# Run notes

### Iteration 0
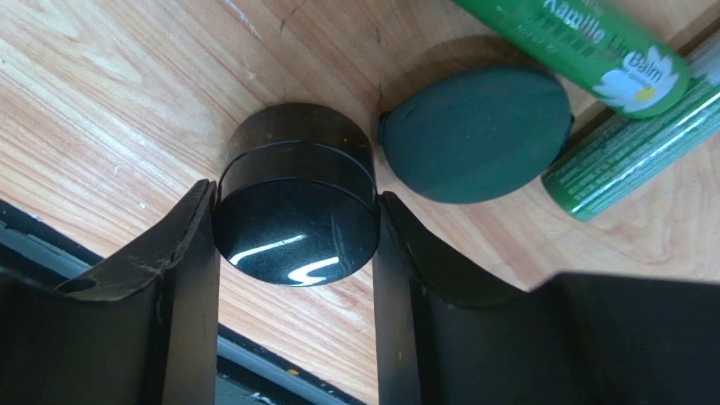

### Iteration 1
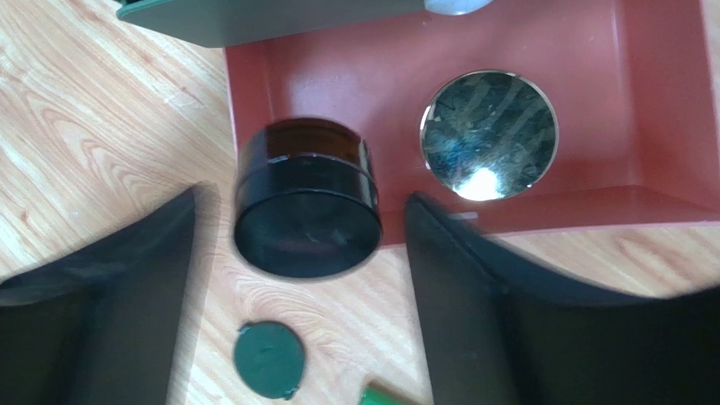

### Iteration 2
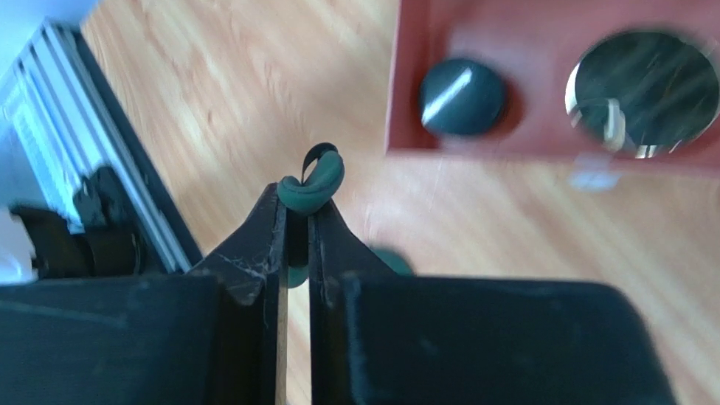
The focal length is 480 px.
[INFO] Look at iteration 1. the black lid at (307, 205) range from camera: 12.3 centimetres
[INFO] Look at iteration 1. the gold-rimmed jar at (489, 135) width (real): 5.5 centimetres
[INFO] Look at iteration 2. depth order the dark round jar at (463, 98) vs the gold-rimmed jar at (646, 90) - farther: the dark round jar
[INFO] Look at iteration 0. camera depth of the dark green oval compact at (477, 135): 13.0 centimetres
